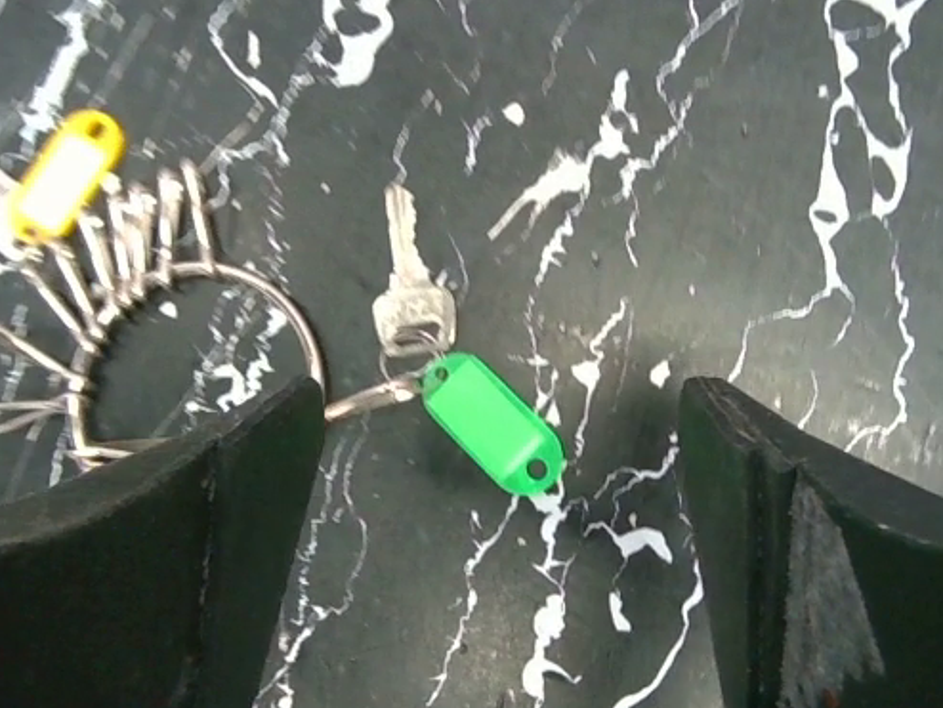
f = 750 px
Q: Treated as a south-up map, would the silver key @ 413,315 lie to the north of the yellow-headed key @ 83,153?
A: Yes
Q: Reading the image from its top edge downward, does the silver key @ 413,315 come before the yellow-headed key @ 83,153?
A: No
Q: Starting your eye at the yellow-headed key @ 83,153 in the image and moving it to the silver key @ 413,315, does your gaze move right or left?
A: Right
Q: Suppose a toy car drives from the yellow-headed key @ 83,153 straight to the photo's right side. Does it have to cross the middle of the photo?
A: Yes
